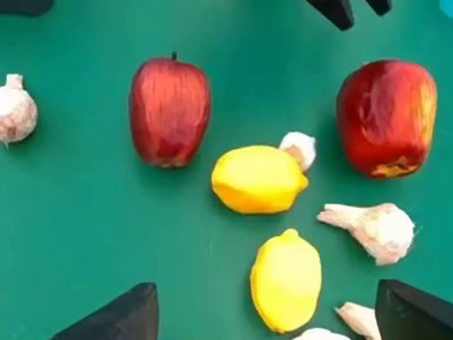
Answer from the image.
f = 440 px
| the lemons at (283, 279) side-to-side offset | 31 mm to the right. |
| the lemons at (283, 279) distance along gripper axis | 167 mm. |
